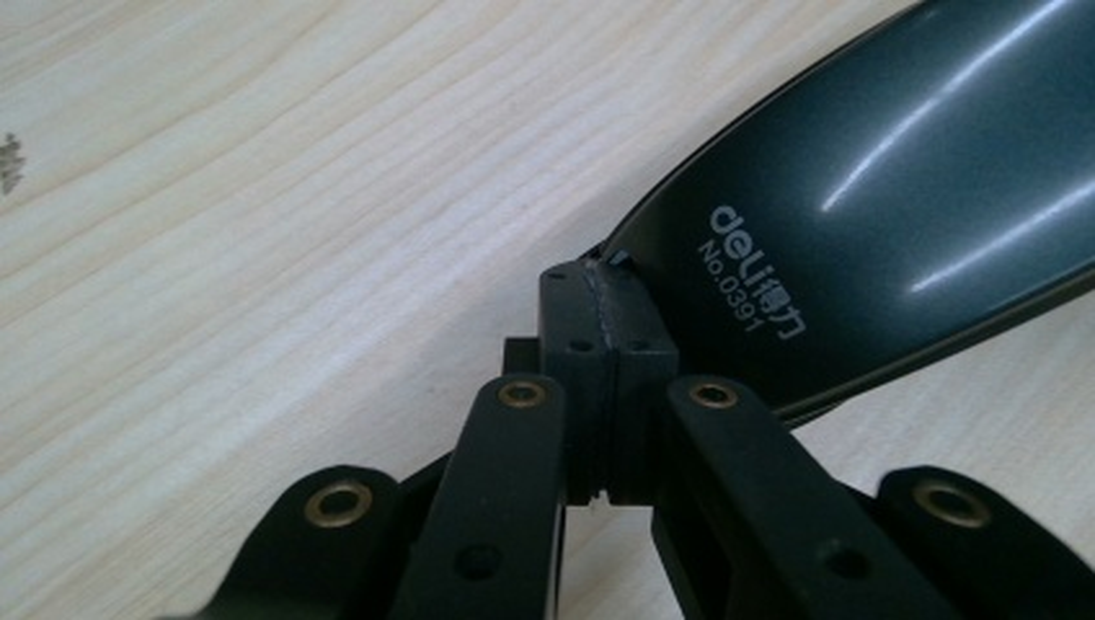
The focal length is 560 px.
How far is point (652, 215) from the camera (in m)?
0.098
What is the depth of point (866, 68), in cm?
7.9
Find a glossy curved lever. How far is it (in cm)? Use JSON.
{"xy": [869, 228], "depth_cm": 8.0}
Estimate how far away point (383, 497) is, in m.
0.060
